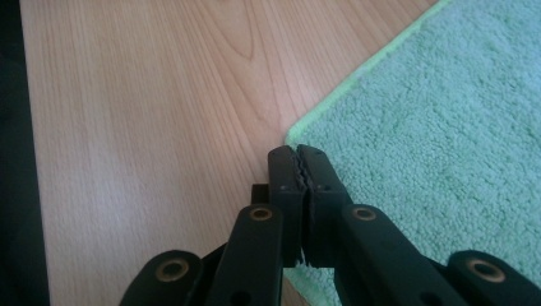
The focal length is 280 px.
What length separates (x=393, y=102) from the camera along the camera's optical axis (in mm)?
128

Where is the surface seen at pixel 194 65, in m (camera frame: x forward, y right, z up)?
(0.132, -0.036, 0.042)

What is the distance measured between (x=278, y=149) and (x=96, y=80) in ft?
0.304

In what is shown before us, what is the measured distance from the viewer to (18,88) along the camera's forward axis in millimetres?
126

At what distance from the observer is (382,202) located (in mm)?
113

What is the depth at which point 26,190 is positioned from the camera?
111mm

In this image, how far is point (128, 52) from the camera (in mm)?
134

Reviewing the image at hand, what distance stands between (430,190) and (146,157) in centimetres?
12.0

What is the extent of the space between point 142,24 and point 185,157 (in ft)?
0.249

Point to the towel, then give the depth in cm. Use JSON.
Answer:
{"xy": [447, 120], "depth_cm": 12.6}

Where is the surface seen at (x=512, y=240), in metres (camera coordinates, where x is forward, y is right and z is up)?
(0.109, 0.096, -0.035)

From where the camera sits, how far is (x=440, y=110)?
0.127 meters

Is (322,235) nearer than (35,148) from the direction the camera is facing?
Yes

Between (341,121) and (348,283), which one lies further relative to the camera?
(341,121)

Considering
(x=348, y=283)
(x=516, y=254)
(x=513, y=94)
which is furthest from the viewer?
(x=513, y=94)

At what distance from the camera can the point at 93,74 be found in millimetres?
129

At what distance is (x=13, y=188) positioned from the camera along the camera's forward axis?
0.112 metres

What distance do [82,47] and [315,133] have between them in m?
0.120
